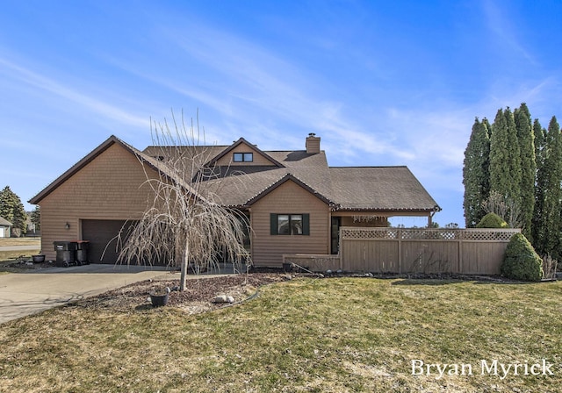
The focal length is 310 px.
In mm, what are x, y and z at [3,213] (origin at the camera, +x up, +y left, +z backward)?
(-2961, 47908, -53438)

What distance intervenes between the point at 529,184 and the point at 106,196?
20.9 metres

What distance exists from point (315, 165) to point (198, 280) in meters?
11.3

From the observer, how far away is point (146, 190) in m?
13.9

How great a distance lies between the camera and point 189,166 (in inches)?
358

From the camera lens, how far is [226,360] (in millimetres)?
4547

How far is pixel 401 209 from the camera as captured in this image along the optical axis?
47.7ft

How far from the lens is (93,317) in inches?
255

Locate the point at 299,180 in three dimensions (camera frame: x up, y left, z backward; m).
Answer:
(0.69, -0.77, -13.20)

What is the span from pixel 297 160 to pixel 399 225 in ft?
27.8

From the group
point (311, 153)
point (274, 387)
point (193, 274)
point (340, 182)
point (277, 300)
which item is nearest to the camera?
point (274, 387)

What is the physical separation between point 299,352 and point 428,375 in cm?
184

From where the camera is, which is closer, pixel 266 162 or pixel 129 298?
pixel 129 298

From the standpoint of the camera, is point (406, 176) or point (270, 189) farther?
point (406, 176)

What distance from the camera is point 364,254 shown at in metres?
12.0

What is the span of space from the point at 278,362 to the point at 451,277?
9.01 m

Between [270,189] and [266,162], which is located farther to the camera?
[266,162]

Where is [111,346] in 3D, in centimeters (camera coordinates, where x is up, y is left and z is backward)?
(-248, 282, -512)

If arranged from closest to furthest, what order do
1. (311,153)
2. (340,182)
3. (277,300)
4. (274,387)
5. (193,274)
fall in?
(274,387)
(277,300)
(193,274)
(340,182)
(311,153)

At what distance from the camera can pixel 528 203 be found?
15.9 metres

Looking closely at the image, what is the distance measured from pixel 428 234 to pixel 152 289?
997 cm

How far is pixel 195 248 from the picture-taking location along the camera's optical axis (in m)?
8.58

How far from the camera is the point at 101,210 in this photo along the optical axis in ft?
46.0
